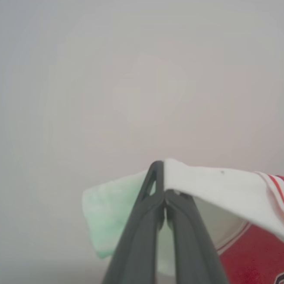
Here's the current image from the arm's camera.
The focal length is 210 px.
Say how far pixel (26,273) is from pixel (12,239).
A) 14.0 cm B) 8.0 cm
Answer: B
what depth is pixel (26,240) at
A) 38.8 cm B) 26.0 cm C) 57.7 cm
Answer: A
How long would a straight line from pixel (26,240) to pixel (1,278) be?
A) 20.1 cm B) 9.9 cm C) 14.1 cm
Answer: B
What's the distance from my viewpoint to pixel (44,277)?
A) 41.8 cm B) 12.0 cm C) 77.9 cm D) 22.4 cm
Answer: A
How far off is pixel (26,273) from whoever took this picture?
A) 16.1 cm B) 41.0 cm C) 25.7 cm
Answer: B
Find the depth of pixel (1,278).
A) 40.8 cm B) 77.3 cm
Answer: A
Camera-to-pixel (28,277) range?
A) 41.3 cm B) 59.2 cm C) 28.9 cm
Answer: A
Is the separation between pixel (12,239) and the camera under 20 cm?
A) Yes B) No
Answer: B
